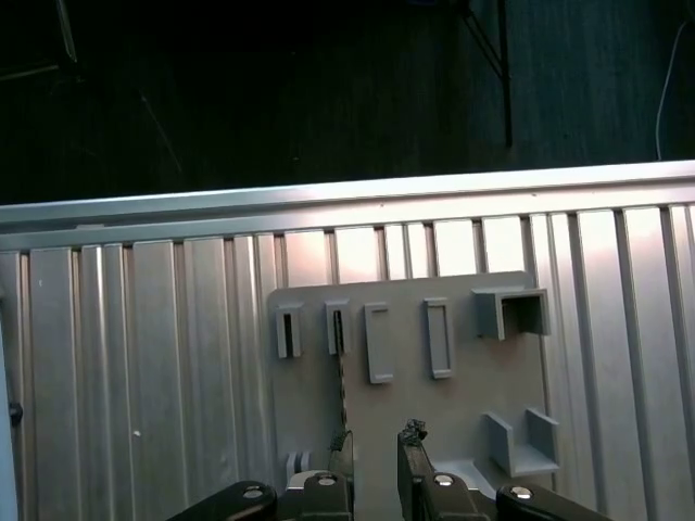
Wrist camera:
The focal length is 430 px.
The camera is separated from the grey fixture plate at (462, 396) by 33.0 cm.
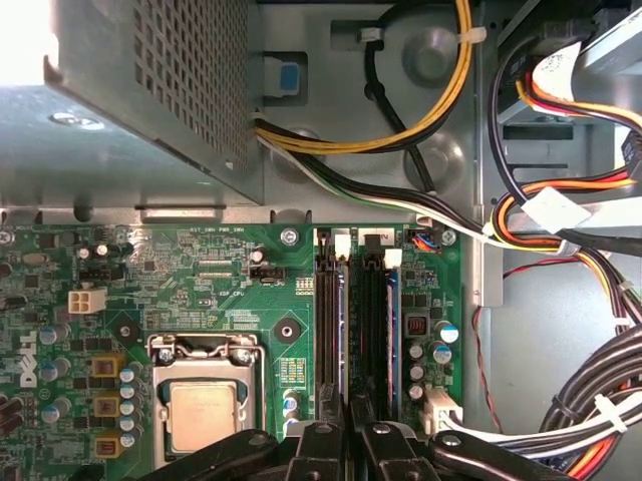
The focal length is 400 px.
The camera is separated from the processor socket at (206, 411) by 17.8 cm.
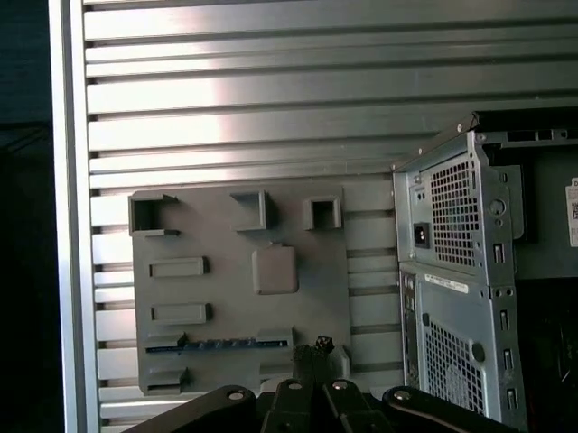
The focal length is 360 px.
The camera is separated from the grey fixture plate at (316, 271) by 36.8 cm.
